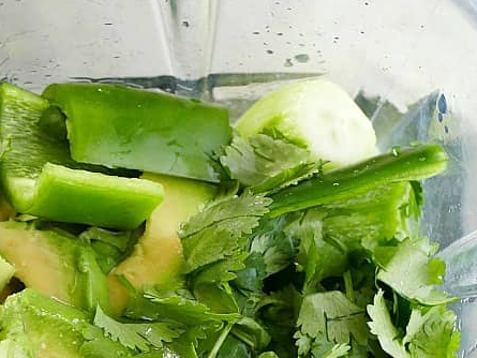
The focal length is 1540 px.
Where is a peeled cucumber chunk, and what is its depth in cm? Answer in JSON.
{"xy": [313, 121], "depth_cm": 44.9}
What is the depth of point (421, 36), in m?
0.454
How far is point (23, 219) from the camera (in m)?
0.443
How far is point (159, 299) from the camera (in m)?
0.423
